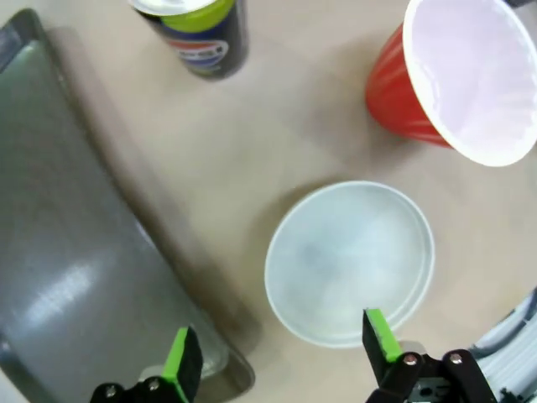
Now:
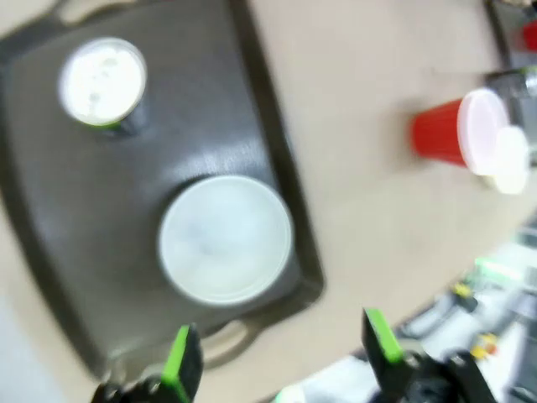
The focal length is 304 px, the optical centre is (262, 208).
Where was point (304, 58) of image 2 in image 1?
[143, 34]
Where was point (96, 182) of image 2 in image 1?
out of view
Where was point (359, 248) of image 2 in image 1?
[336, 294]
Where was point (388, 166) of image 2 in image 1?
[366, 150]
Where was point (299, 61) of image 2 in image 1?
[135, 43]
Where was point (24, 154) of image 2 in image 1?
out of view
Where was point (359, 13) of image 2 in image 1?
out of view
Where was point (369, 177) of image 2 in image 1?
[327, 180]
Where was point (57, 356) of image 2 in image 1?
out of view
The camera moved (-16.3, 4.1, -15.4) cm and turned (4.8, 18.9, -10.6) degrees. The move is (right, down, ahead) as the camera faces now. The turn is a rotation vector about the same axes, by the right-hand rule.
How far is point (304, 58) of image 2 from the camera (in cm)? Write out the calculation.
Match in image 1: (143, 34)
Lens distortion: too large to triangulate
Estimated depth ≈ 31.0 cm
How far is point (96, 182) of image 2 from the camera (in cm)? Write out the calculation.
Match in image 1: out of view, so can't triangulate
Estimated depth ≈ 25.1 cm
